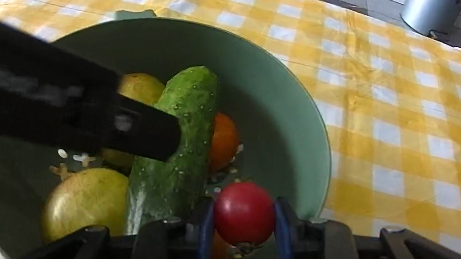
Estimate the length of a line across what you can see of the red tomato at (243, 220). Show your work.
Actual span ~ 2.4 cm
Edge pixels: (242, 181), (245, 243)
Span in the image = sqrt((245 - 242)**2 + (243 - 181)**2) = 62 px
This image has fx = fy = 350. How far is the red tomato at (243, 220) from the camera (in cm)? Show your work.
Depth = focal length * actual span / span in the image = 350 * 2.4 / 62 = 13.5 cm
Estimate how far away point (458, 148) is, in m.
0.31
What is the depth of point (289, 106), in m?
0.22
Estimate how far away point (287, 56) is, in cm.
36.6
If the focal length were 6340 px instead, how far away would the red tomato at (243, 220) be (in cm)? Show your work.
Depth = focal length * actual span / span in the image = 6340 * 2.4 / 62 = 245.4 cm
